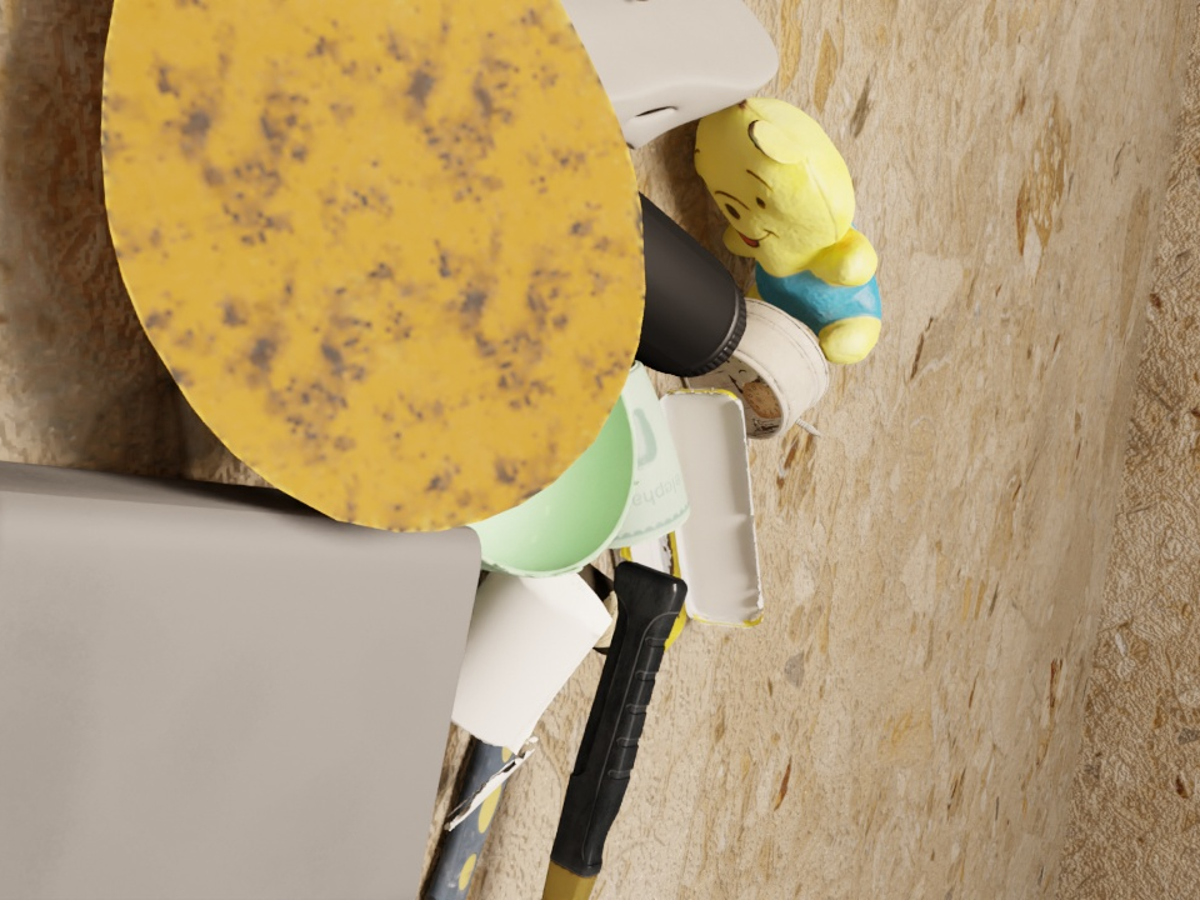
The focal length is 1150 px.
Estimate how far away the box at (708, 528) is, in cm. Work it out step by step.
Edge pixels: (684, 388), (708, 624)
Actual size ≈ 17.5 cm
Apparent size = √((708 - 684)² + (624 - 388)²) = 237 px
Depth = focal length · actual size / apparent size = 1150 · 17.5 / 237 = 84.9 cm
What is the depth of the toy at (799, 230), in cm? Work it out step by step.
Edge pixels: (747, 99), (850, 364)
Actual size ≈ 20.1 cm
Apparent size = √((850 - 747)² + (364 - 99)²) = 284 px
Depth = focal length · actual size / apparent size = 1150 · 20.1 / 284 = 81.4 cm
